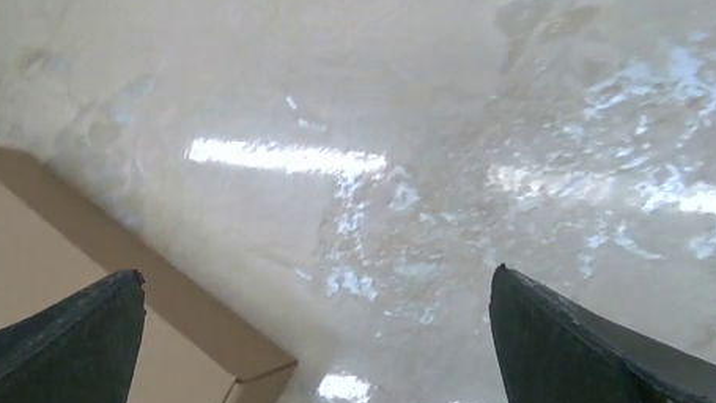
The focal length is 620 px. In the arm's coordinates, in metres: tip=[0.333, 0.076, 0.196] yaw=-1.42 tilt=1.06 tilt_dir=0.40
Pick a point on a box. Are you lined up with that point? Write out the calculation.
Box: at (0, 240)
Going straight down, the gripper lands at: (464, 284)
Offset right in the image ≈ -0.258 m
Offset up in the image ≈ 0.026 m
Image right, in the arm's axes = (cos(yaw), sin(yaw)) = (cos(-1.42), sin(-1.42)) = (0.150, -0.989)
Image up, in the arm's axes = (-sin(yaw), cos(yaw)) = (0.989, 0.150)
Move = offset right × image right + offset up × image up = -0.258 × (0.150, -0.989) + 0.026 × (0.989, 0.150) = (-0.013, 0.259) m
Target = tip + move = (0.333, 0.076) + (-0.013, 0.259) = (0.320, 0.335) m
Length of the move = √((-0.013)² + 0.259²) = 0.259 m
Lined up (within 0.02 m)? 0.259 ≥ 0.02, so no
